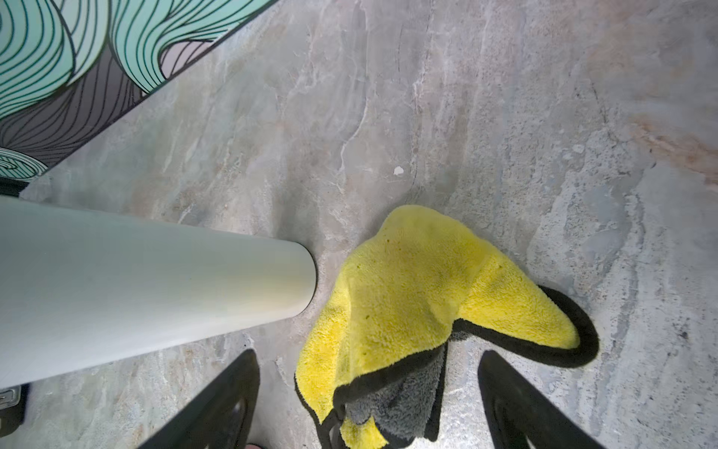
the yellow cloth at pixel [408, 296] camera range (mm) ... 135
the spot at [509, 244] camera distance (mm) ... 176
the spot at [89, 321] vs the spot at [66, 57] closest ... spot at [89, 321]
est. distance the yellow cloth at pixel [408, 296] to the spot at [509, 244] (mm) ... 91
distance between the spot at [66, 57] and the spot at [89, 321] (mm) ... 500
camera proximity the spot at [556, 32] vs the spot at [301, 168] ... spot at [556, 32]
